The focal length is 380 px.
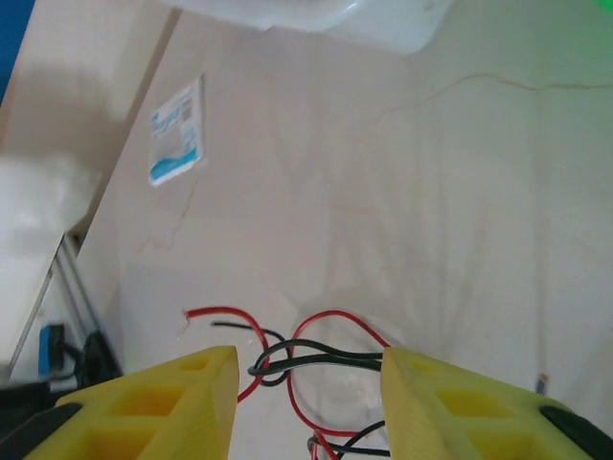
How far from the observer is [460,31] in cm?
23.4

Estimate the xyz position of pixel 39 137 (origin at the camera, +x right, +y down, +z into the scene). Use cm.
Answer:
(-36.5, -12.8, 51.4)

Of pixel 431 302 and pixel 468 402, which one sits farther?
pixel 431 302

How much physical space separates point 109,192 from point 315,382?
0.42 m

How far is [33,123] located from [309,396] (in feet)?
1.67

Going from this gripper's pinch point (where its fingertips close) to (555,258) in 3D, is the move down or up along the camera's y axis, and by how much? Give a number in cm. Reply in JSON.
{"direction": "up", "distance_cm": 2.0}

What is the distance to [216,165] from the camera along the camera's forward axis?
373mm

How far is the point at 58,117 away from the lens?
0.52m

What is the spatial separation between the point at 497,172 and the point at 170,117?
0.36m

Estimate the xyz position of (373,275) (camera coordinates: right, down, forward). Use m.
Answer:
(0.045, 0.030, 0.245)

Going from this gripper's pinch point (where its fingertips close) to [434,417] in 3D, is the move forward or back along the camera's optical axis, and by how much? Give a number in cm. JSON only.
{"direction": "back", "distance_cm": 3.3}

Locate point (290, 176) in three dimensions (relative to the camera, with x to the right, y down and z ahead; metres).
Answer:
(-0.011, -0.043, 0.307)

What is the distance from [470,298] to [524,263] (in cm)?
3.3

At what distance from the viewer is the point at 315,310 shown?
26.9cm

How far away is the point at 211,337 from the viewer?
33.6 centimetres

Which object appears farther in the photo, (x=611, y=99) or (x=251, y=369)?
(x=251, y=369)

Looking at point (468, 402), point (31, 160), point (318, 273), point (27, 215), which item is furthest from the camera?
point (27, 215)

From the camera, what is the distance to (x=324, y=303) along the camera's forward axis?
26.6 centimetres

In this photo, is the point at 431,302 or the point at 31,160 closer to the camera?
the point at 431,302

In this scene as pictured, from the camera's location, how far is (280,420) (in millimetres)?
273

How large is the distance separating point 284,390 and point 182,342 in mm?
136

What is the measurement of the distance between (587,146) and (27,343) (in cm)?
79.1

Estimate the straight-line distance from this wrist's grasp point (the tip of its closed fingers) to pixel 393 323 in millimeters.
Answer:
149

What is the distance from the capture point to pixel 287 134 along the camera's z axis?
317 mm

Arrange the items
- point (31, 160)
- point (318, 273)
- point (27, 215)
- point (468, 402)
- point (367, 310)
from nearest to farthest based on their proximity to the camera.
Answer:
point (468, 402) → point (367, 310) → point (318, 273) → point (31, 160) → point (27, 215)

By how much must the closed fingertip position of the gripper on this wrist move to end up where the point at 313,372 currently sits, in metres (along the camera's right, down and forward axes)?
(0.005, 0.065, 0.167)

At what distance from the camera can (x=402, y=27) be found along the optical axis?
0.21 metres
